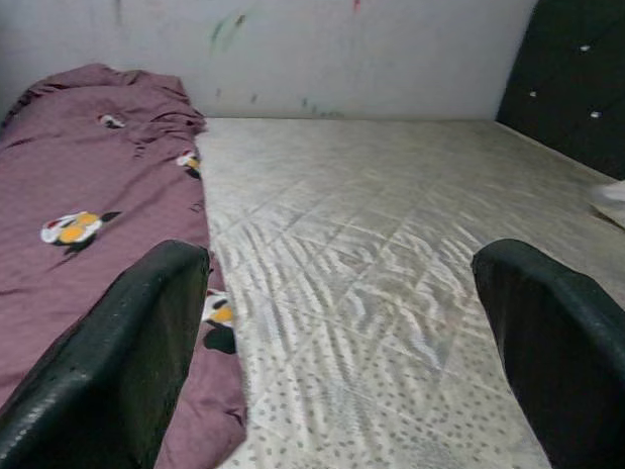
1. quick check: the surface at 53,264 or the surface at 53,127 closer to cam?
the surface at 53,264
2. Work out how far the surface at 539,194 is from the camera's viewpoint. Give it in centimetres.
109 cm
3. If you measured from the camera, would the surface at 459,183 or the surface at 217,342 be closer?
the surface at 217,342
4. Does the surface at 54,8 lie beyond 240 cm of the camera? Yes or no?
no
5. Estimate the distance between the camera and the surface at 6,18. Give it in centimetres.
105 cm
